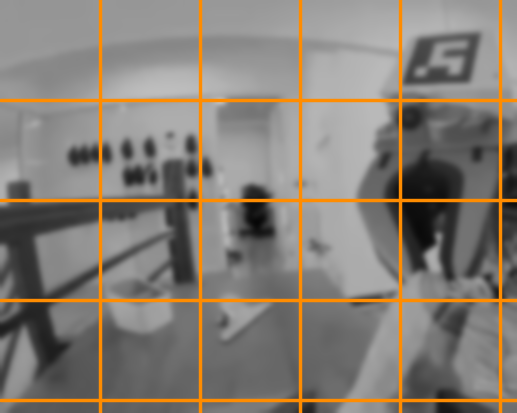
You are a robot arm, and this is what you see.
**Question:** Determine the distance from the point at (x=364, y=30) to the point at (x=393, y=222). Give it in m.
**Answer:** 2.6

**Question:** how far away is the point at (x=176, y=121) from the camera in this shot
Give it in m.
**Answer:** 4.2

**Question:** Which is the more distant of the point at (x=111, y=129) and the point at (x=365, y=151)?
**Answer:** point at (x=111, y=129)

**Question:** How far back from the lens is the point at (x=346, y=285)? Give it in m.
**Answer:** 2.3

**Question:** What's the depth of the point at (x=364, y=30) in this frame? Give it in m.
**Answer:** 2.2

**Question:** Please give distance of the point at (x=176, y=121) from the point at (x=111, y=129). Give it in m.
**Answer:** 0.9

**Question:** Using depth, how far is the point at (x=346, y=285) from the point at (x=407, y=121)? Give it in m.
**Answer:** 2.3

